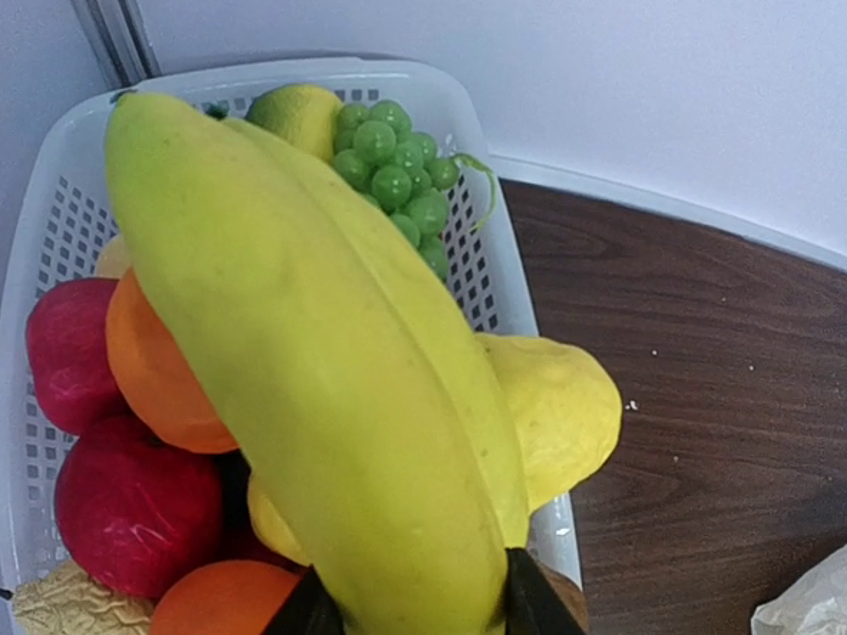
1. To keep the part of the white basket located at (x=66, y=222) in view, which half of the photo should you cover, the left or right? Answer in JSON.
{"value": "right"}
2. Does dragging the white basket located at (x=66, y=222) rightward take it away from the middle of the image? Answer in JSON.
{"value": "no"}
